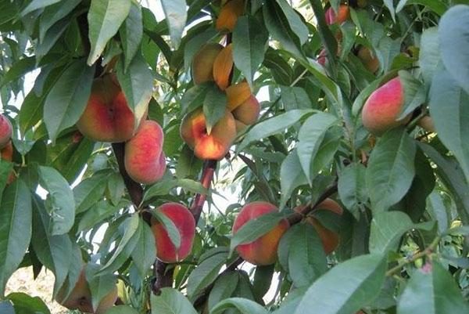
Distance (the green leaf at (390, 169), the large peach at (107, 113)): 37.0 cm.
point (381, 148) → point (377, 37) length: 40.4 cm.
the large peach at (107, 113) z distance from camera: 125.2 cm.
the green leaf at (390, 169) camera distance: 104.7 cm.
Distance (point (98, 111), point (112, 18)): 22.6 cm.
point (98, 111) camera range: 125.6 cm.
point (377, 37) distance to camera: 143.0 cm.
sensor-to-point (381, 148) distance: 105.8 cm.
